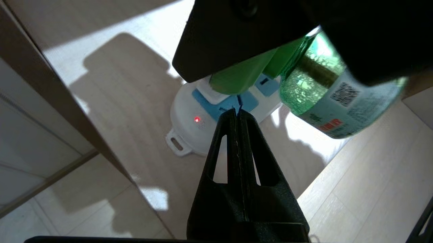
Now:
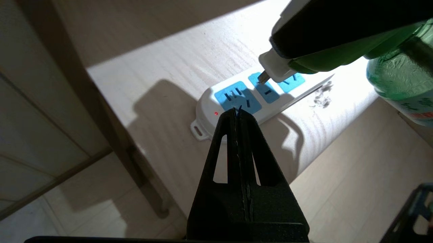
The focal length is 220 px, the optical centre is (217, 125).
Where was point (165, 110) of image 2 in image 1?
[143, 98]
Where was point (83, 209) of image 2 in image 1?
[77, 210]
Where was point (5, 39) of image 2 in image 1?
out of view
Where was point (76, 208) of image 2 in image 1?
[69, 209]
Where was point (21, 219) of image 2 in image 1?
[11, 223]
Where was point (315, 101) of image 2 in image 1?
hidden
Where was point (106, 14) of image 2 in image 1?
out of view
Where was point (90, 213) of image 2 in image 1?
[85, 214]
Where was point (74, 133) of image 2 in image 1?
[60, 131]
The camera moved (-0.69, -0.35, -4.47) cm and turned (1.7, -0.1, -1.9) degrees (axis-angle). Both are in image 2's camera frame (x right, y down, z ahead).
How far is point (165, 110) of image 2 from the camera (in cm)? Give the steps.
Match in image 1: (143, 98)
Lens distortion: small
Corrected for the turn = (143, 98) rotated by (-1.7, 0.1, 1.9) degrees = (144, 102)
Disparity in x = 144 - 165 = -21 px
Pixels from centre = 144 - 217 = -73 px
Depth = (focal length · move right - pixels from centre · move ahead) / disparity = (220 · (-0.69) - (-73) · (-4.47)) / (-21) = (-151.8 - 326.31) / (-21) = -478.11 / (-21) = 22.8 cm
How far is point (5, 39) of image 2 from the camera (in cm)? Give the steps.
Match in image 1: out of view, so can't triangulate
Estimated depth ≈ 30.9 cm
